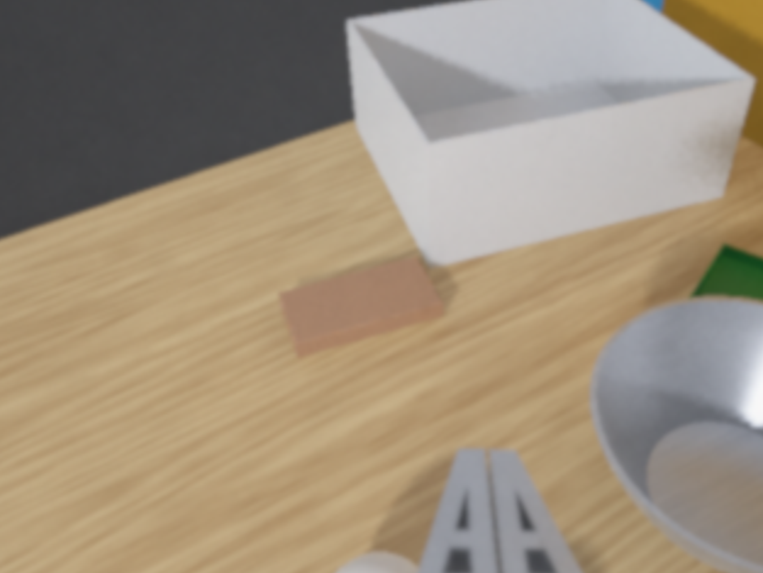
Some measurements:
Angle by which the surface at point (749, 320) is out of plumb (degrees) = 22
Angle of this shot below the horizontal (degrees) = 43
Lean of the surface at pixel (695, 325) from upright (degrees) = 24
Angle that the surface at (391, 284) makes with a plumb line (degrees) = 90
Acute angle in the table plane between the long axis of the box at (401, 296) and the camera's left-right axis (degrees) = 18
